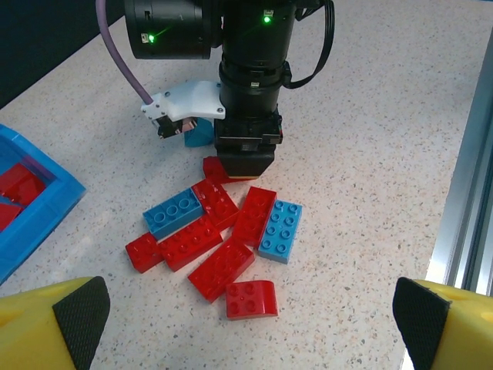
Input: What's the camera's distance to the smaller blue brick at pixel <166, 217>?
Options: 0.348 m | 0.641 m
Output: 0.348 m
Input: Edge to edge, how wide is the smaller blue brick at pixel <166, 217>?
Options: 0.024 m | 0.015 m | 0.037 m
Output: 0.037 m
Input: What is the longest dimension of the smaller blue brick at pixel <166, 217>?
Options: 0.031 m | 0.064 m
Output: 0.064 m
